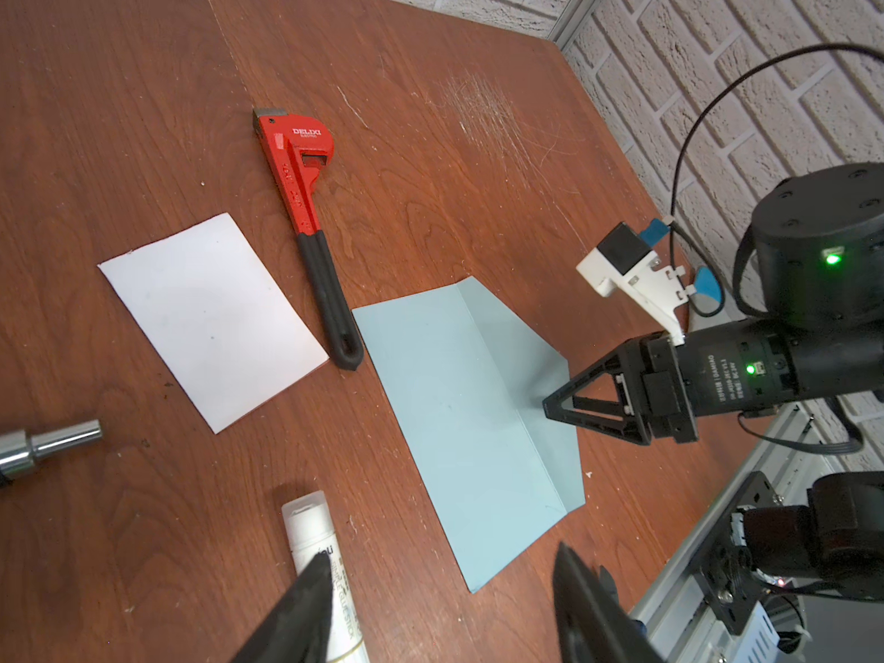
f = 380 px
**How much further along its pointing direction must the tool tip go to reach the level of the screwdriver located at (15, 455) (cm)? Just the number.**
8.1

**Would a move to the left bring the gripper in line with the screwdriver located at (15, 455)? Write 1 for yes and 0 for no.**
1

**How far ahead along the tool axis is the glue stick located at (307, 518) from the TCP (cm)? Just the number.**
9.8

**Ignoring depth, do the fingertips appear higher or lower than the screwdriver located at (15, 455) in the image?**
lower

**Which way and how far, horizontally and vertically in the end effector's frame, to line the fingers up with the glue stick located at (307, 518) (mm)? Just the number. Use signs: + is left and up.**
[79, -94]

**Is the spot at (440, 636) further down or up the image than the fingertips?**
down

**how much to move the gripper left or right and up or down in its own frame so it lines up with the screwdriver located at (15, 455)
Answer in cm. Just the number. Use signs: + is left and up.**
[20.3, -3.4]

